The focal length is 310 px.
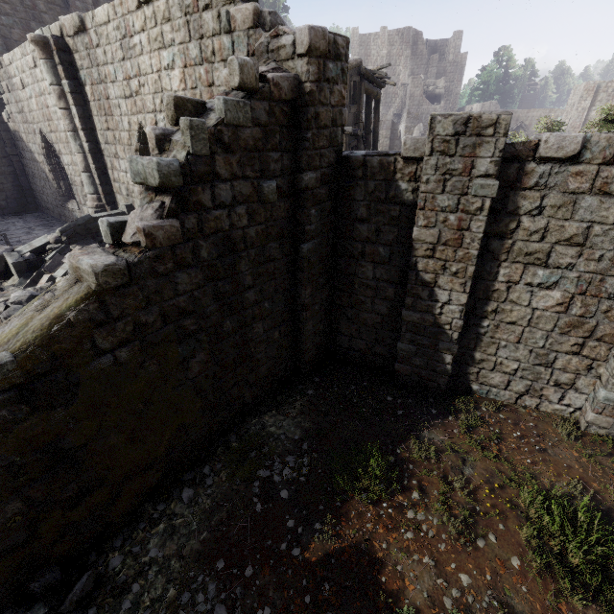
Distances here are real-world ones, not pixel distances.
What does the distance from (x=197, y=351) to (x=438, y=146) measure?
5825mm

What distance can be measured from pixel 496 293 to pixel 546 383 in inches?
104

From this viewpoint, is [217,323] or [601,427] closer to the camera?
[217,323]

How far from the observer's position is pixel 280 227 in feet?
21.0

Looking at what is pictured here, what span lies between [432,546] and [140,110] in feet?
40.6

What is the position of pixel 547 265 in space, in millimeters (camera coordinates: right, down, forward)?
(4850, -842, 6195)

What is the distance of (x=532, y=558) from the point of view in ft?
15.8

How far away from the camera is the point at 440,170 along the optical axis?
5.81m

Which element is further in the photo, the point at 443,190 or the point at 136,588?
the point at 443,190

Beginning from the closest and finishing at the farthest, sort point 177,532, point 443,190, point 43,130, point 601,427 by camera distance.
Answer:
point 177,532 → point 443,190 → point 601,427 → point 43,130

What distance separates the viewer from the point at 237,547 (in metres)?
5.04

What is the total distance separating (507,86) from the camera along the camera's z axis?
74.6 metres

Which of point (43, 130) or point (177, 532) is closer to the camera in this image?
point (177, 532)

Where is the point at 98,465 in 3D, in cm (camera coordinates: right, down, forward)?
(-311, 236, 457)

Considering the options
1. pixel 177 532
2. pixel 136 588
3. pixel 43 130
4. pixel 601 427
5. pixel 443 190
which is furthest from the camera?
pixel 43 130

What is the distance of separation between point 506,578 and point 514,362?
4.37 m

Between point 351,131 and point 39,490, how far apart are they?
53.9 feet

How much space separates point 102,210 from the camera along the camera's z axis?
12008mm

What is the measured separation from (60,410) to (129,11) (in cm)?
938

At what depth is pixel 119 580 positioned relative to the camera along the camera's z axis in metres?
4.61

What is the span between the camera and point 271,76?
5059 millimetres

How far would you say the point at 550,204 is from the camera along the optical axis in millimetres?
5734

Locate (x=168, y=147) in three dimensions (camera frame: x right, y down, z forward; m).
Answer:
(-2.04, -2.35, 4.52)
